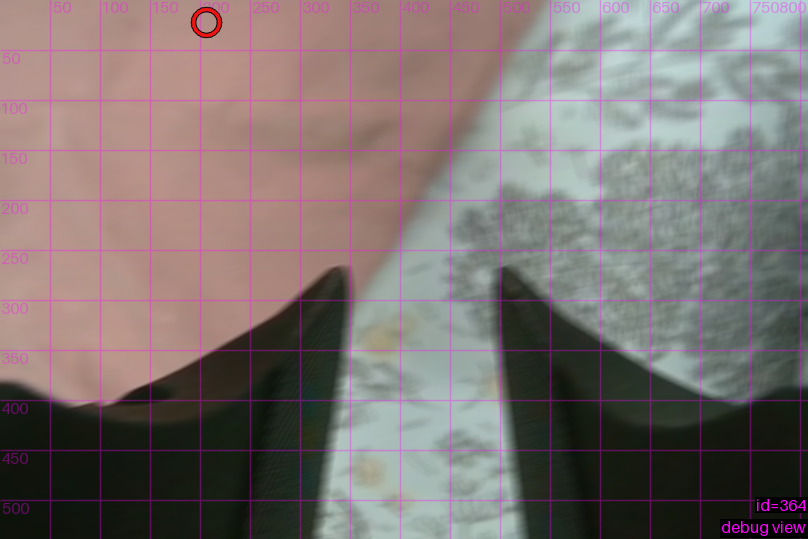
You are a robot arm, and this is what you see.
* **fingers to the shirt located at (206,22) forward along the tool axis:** 3.4 in.
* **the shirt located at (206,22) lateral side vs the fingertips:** Left.
